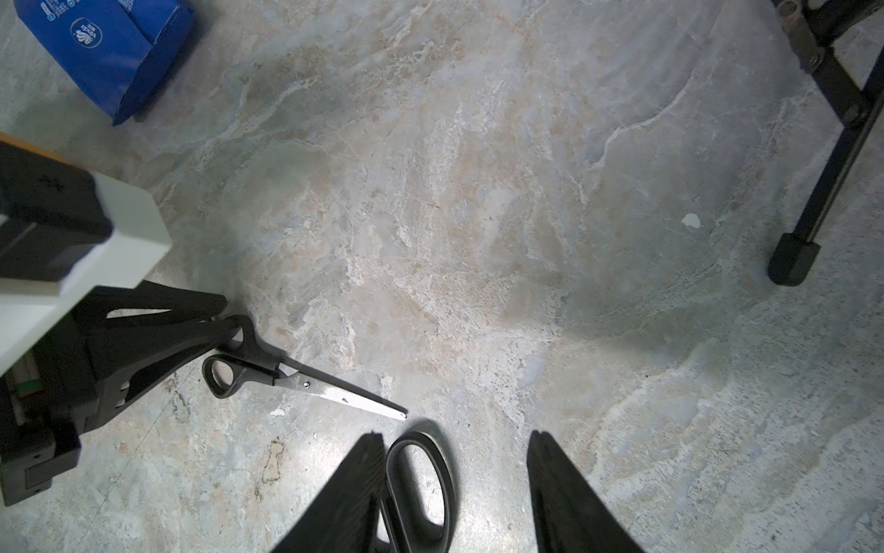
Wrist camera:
Going 3 inches along the direction the fingers point: short of the black scissors located at 244,363 still? (yes/no)
Answer:
Yes.
